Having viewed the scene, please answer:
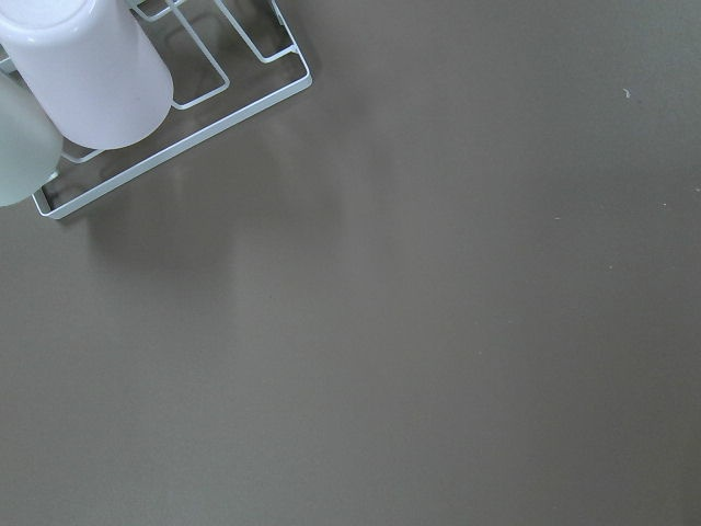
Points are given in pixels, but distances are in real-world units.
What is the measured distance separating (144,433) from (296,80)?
0.286 m

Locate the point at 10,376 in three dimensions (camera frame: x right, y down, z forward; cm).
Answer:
(-25.8, 8.4, 38.5)

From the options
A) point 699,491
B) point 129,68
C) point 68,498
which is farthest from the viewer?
point 68,498

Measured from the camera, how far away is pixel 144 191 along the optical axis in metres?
0.390

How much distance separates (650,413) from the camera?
34.6 centimetres

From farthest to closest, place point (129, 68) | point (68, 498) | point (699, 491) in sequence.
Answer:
point (68, 498) → point (699, 491) → point (129, 68)

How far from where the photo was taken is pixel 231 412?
14.51 inches

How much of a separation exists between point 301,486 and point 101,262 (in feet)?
0.732

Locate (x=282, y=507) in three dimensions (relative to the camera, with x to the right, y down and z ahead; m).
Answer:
(-0.049, 0.171, 0.359)

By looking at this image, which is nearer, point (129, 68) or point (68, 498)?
point (129, 68)

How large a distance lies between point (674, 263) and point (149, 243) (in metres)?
0.379

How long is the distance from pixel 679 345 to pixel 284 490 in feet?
0.958

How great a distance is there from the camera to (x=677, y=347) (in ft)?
1.142

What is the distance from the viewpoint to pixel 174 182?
1.276 feet

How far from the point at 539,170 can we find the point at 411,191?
0.093 meters

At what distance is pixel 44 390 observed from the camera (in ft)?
1.251

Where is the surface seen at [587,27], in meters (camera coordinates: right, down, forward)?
(0.174, -0.175, 0.374)

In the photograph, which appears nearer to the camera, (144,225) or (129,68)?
(129,68)

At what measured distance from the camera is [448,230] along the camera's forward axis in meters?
0.369

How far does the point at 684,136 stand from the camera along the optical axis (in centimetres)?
36.1

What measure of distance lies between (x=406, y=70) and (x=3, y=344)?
37.0 cm

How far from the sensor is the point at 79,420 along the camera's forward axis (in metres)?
0.377
